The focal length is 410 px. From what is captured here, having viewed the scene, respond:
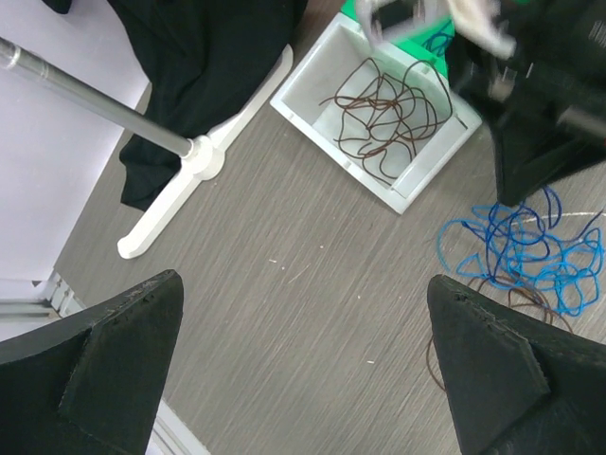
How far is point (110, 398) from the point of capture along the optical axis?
0.095m

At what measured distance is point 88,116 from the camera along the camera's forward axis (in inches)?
25.15

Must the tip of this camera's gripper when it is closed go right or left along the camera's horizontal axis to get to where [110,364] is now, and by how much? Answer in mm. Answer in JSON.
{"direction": "left", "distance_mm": 45}

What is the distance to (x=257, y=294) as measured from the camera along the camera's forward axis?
50.8 cm

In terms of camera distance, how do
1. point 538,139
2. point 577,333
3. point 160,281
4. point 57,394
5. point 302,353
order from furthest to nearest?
1. point 302,353
2. point 577,333
3. point 538,139
4. point 160,281
5. point 57,394

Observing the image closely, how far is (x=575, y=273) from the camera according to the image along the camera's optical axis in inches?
14.12

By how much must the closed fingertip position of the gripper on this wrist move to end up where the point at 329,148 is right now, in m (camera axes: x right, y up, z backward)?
(0.027, 0.097, -0.256)

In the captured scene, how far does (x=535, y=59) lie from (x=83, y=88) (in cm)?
40.1

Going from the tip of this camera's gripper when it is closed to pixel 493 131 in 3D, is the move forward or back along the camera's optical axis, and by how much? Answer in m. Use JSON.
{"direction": "forward", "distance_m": 0.075}

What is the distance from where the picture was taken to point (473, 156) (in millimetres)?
416

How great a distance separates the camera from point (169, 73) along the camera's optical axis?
583mm

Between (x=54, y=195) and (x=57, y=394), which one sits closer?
(x=57, y=394)

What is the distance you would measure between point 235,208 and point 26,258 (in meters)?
0.397

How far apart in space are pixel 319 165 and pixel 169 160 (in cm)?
21.9

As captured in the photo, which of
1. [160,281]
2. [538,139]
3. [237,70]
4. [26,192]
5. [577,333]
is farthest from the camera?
[26,192]

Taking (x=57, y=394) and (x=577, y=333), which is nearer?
(x=57, y=394)

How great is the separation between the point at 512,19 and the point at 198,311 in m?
0.475

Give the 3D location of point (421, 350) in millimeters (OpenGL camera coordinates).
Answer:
(120, -124, -409)

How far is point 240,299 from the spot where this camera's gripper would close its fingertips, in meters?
0.383

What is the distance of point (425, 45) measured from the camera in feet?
1.459

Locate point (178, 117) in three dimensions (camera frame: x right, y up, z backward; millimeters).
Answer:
(-169, 150, -558)

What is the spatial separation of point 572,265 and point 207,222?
1.390 feet

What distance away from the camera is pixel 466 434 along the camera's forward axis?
0.361 feet

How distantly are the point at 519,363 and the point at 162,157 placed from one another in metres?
0.558

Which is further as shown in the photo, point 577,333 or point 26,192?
point 26,192

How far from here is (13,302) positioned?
0.687 metres

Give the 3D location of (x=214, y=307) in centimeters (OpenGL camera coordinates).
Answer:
(-11.5, -10.4, -53.5)
